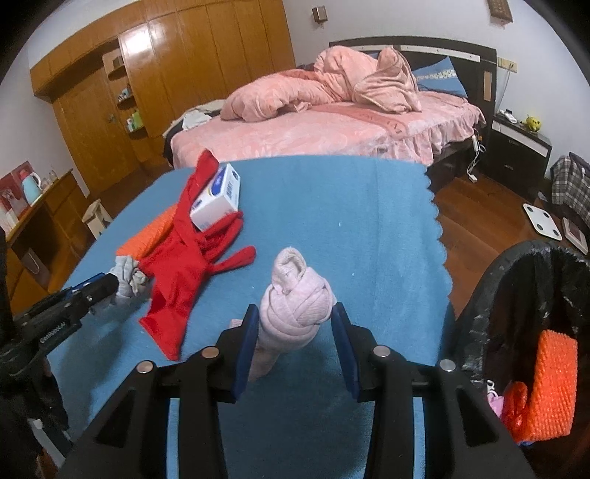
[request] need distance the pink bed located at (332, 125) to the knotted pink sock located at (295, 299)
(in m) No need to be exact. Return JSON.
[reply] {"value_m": 0.74}
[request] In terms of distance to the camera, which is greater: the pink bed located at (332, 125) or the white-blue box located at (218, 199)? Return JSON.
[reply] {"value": "pink bed"}
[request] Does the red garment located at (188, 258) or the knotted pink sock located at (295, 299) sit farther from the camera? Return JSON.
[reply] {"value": "red garment"}
